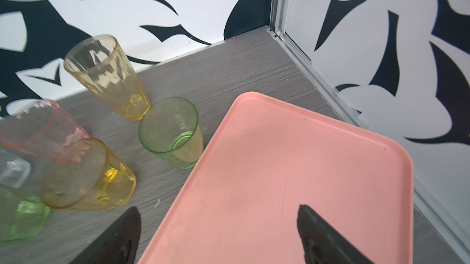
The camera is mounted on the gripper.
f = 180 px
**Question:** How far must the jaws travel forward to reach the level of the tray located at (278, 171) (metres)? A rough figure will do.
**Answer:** That'd be 0.14 m.

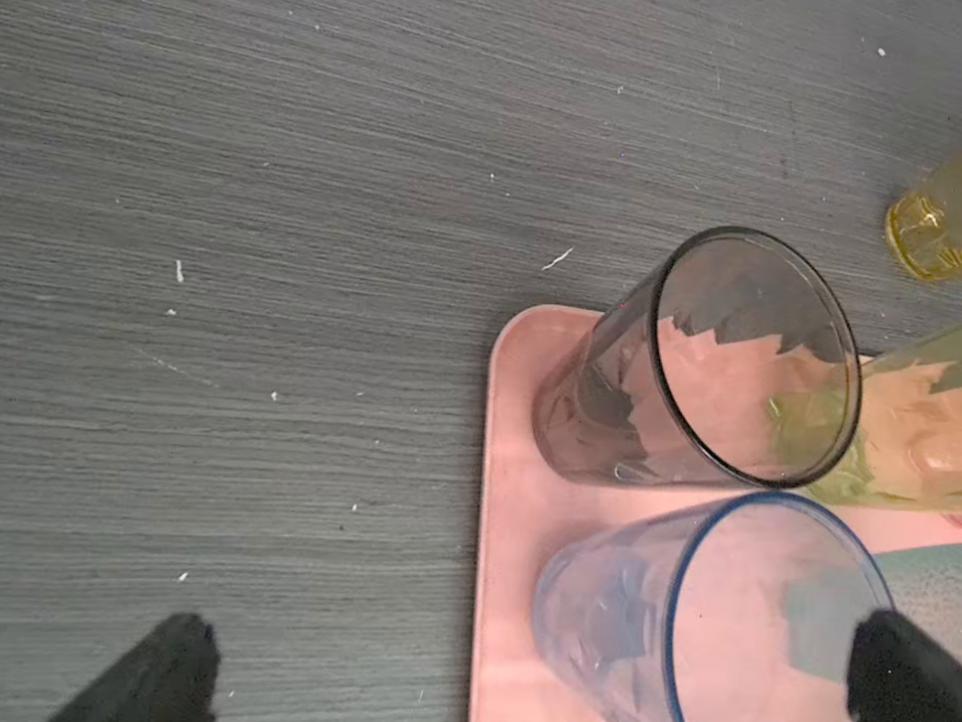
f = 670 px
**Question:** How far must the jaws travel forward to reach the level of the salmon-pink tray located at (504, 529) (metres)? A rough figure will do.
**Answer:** That'd be 0.17 m.

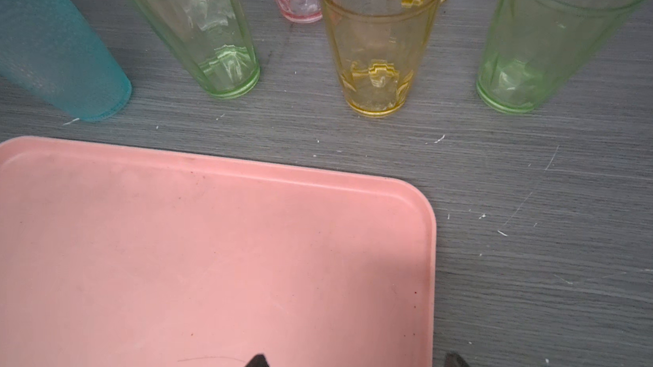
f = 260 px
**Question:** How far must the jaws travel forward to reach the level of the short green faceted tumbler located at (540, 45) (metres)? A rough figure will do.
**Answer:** That'd be 0.14 m.

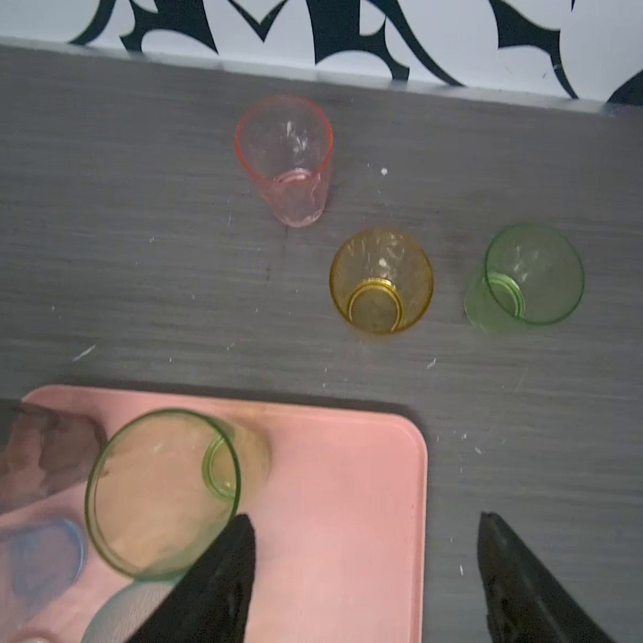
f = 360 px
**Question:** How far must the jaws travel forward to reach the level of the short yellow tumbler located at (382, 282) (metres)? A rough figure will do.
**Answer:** That'd be 0.29 m.

